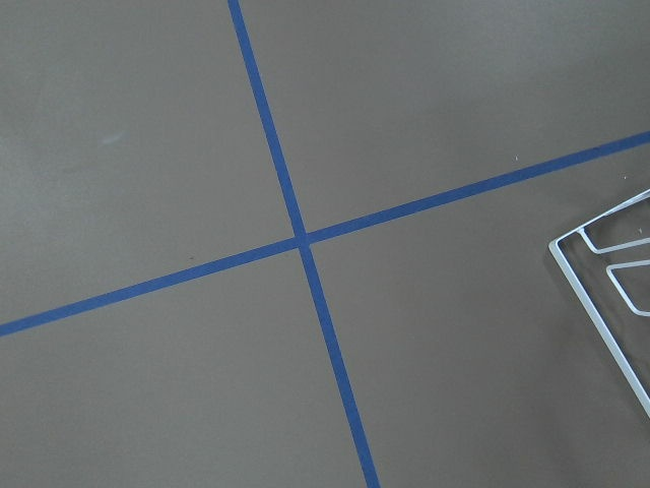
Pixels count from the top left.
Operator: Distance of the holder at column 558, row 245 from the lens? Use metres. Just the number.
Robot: 0.398
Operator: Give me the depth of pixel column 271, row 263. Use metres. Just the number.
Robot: 0.412
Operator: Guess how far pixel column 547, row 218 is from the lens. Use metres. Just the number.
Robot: 0.404
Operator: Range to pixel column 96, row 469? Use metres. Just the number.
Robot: 0.396
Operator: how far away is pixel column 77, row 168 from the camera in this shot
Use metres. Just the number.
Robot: 0.435
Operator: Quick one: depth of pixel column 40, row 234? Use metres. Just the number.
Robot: 0.428
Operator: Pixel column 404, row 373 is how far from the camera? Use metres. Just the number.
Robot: 0.392
